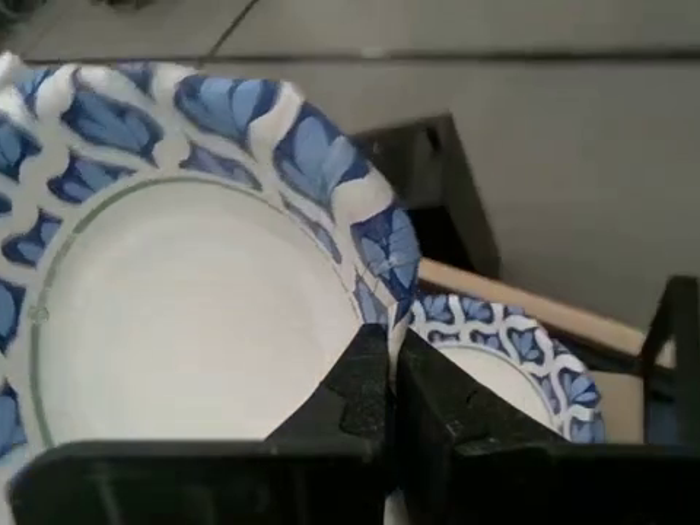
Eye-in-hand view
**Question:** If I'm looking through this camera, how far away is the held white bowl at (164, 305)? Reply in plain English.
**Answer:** Looks like 15.5 centimetres.

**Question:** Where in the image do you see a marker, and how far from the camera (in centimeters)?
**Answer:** I can't spot any marker.

